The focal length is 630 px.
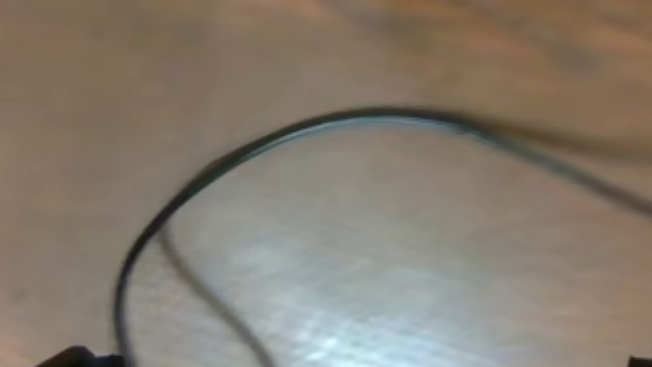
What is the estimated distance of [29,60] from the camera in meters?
0.27

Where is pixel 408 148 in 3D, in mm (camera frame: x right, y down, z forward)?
(34, -14, 252)

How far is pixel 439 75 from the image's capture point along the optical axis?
24.6 cm

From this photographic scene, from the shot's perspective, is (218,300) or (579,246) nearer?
(579,246)

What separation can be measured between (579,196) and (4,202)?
0.796 feet

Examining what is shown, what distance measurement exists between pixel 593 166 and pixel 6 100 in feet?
0.80

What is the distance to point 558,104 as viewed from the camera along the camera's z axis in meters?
0.24

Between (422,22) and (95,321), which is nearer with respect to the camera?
(422,22)

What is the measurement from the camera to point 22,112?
10.69 inches

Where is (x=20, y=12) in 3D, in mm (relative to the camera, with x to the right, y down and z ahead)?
(-125, -70, 265)

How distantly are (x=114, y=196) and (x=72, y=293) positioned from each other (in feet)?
0.16

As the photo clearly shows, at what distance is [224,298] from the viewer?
0.27 meters

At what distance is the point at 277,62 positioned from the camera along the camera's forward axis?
254 millimetres

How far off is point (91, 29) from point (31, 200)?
0.255ft

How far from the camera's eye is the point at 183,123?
0.26 metres

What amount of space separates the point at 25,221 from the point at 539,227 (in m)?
0.22

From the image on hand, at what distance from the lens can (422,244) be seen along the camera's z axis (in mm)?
258

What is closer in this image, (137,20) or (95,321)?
(137,20)

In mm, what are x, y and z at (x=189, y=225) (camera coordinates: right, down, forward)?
(-57, 18, 270)

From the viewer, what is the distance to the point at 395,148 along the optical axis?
253 mm

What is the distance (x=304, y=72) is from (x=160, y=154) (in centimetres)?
7.0
